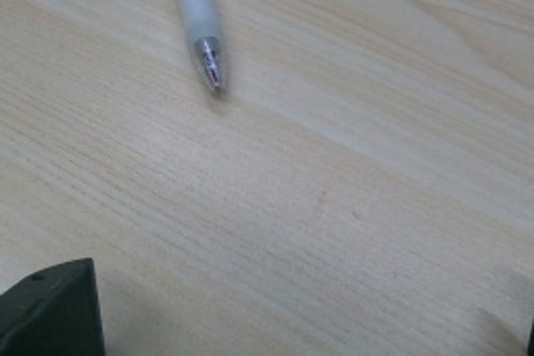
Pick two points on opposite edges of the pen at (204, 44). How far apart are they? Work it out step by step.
True size ≈ 1.0 cm
Edge pixels: (188, 48), (222, 41)
Size in the image = √((222 − 188)² + (48 − 41)²) = 35 px
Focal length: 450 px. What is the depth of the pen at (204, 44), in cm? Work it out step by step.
Distance from the camera = focal length × true size ÷ size in the image = 450 × 1.0 ÷ 35 = 12.9 cm
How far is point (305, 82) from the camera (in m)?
0.136
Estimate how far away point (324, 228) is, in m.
0.113
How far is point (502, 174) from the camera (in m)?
0.121
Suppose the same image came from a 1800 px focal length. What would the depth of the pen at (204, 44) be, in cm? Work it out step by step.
Distance from the camera = focal length × true size ÷ size in the image = 1800 × 1.0 ÷ 35 = 51.4 cm
